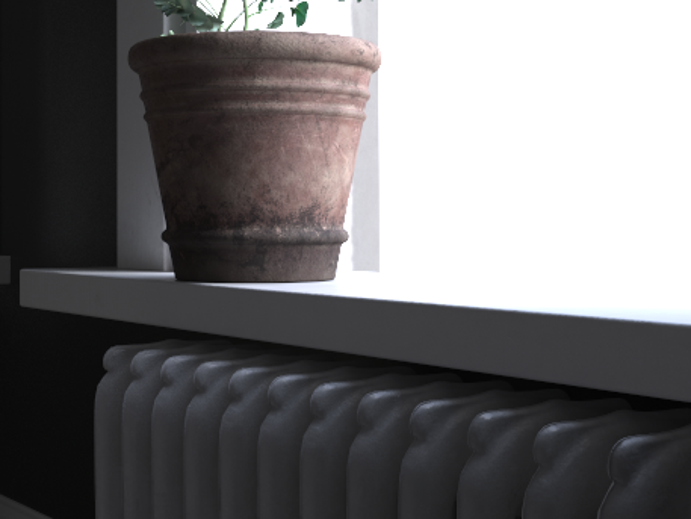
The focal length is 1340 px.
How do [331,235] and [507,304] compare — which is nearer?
[507,304]

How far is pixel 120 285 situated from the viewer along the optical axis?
2047 mm

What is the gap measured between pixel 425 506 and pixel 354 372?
308 mm

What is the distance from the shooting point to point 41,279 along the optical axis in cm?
229

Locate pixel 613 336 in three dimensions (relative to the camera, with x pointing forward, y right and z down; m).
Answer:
(1.24, 0.24, 0.07)

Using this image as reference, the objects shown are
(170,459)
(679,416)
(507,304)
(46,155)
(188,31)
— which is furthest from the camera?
(46,155)

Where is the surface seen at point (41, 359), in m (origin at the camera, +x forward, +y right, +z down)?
(3.04, -0.69, 0.23)

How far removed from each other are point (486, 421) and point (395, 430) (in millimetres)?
165

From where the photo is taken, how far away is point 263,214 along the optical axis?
1844 millimetres

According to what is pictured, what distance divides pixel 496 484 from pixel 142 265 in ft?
3.88

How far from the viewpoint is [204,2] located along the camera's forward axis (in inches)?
87.6

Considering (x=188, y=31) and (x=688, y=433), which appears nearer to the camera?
(x=688, y=433)

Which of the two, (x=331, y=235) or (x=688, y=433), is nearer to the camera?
(x=688, y=433)

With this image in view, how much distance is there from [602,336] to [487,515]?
20 centimetres

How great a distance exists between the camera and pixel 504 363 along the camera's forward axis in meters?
1.35

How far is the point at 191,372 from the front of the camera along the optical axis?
5.85ft

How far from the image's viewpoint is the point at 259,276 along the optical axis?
186 cm

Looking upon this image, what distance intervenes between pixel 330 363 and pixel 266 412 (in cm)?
12

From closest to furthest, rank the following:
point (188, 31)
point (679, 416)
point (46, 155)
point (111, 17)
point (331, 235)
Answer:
point (679, 416), point (331, 235), point (188, 31), point (111, 17), point (46, 155)

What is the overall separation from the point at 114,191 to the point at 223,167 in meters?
0.94

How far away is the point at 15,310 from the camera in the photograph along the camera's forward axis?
3156 millimetres

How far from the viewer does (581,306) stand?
1396 mm

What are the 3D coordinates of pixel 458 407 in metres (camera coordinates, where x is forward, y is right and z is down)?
(1.37, 0.11, 0.15)
